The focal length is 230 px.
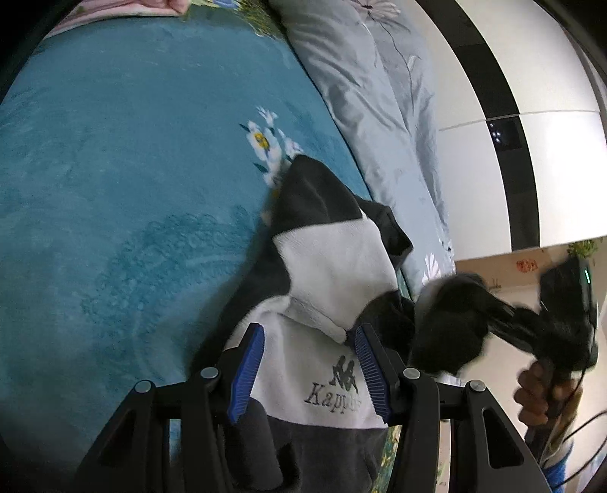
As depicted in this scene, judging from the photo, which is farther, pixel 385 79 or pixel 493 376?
pixel 493 376

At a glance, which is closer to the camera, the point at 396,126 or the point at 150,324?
the point at 150,324

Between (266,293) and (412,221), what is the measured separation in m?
0.539

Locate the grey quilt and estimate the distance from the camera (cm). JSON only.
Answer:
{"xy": [364, 87], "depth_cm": 38.7}

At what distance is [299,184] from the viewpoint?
248 millimetres

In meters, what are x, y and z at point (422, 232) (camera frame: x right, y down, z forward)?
(0.356, -0.102, 0.649)

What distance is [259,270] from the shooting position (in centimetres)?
20.7

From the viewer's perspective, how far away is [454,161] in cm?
123.4

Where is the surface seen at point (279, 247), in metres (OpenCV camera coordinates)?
(-0.024, -0.017, 0.209)

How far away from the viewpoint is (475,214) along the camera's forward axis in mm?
1380

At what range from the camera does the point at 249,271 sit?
22.6 cm

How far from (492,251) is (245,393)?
6.864ft

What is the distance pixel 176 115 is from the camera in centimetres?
17.3

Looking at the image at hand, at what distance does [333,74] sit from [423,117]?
21.70 inches

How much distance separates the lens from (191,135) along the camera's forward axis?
0.613 ft

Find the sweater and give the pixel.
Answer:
(334,288)

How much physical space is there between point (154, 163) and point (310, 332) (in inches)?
8.85

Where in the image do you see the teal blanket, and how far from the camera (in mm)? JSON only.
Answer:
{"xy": [132, 189], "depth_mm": 144}

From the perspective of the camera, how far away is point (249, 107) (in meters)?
0.248

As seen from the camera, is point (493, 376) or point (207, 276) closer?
point (207, 276)
